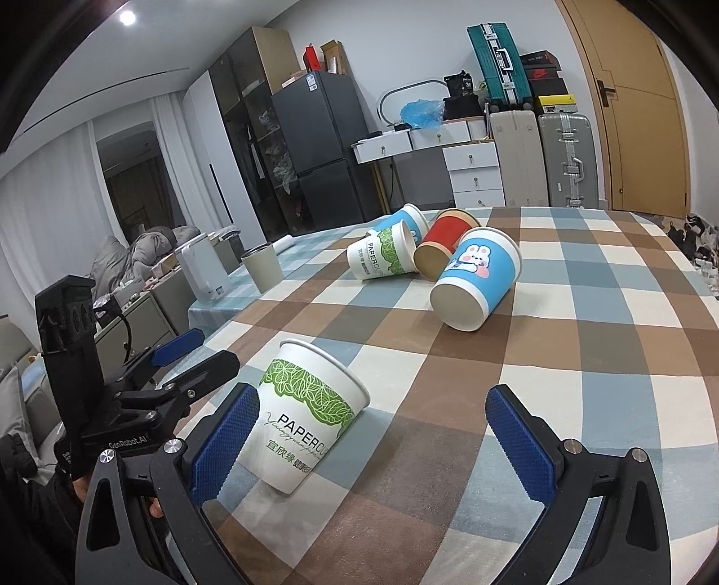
Check whether the camera can see a blue rabbit cup. Reply YES or NO.
YES
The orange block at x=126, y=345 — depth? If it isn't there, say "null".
null
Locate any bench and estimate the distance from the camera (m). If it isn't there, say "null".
null
How far is the beige tumbler at x=262, y=268 from where the picture was taken? If it isn't there, say "null".
~0.64 metres
How much distance separates the camera from point x=526, y=114?
~1.17 metres
What's the camera's distance to point x=265, y=172?
~2.75 metres
